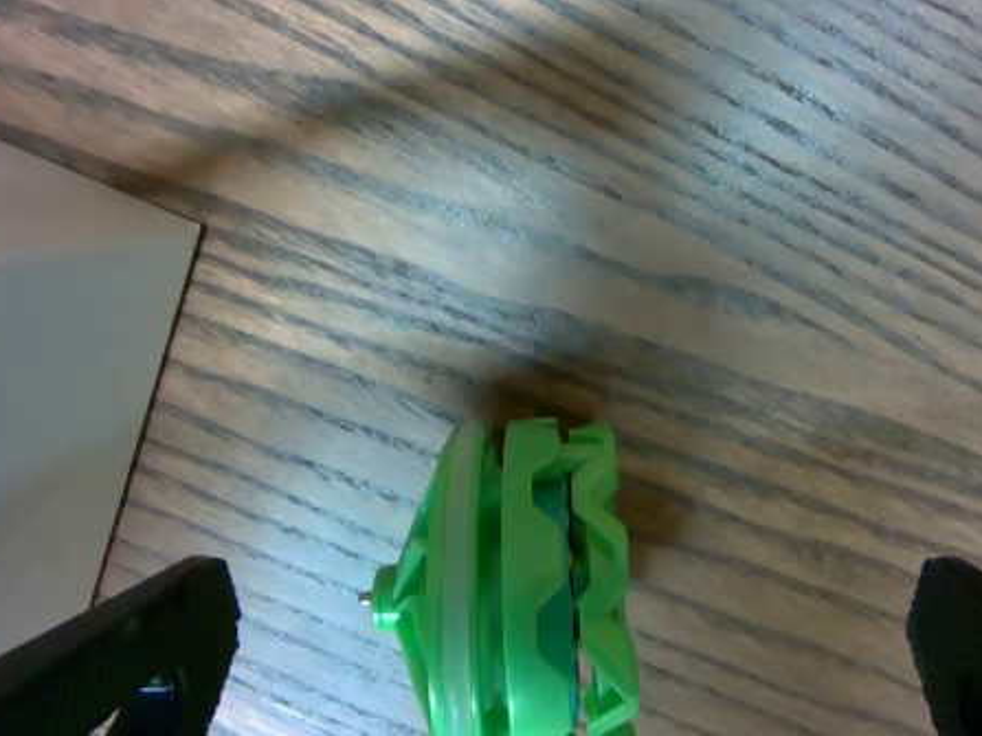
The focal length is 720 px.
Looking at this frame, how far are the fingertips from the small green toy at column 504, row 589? 1.5 cm, roughly.
